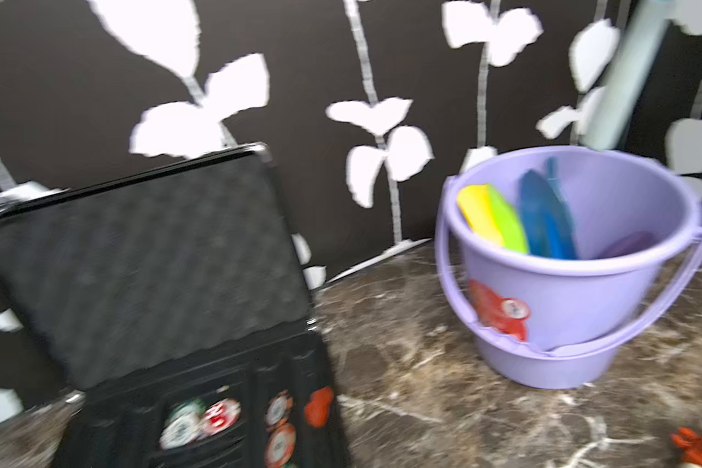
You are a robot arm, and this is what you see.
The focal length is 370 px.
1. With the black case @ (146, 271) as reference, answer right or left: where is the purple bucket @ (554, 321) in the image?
right
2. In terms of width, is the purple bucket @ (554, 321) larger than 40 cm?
no
